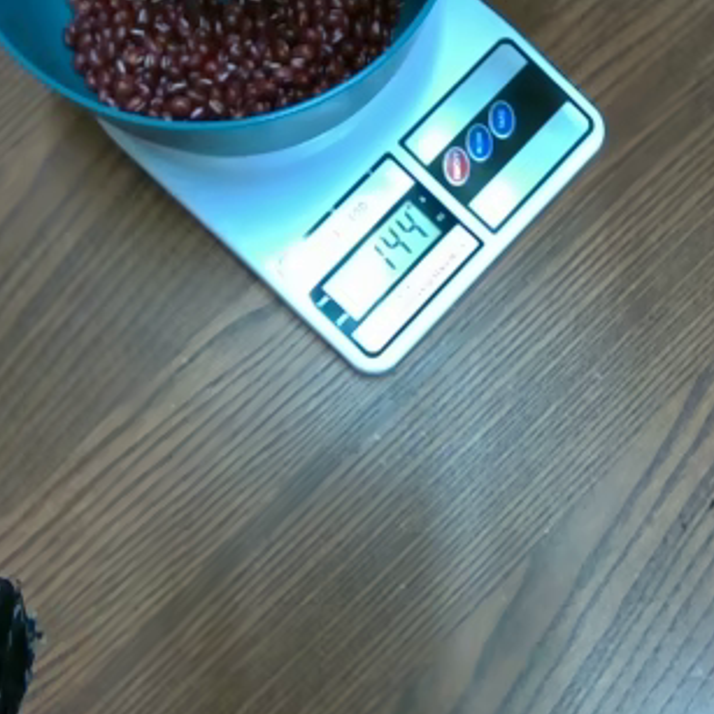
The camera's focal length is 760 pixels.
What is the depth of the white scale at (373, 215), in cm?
32.7
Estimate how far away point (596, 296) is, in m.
0.330
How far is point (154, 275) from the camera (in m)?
0.327
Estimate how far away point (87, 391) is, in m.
0.319
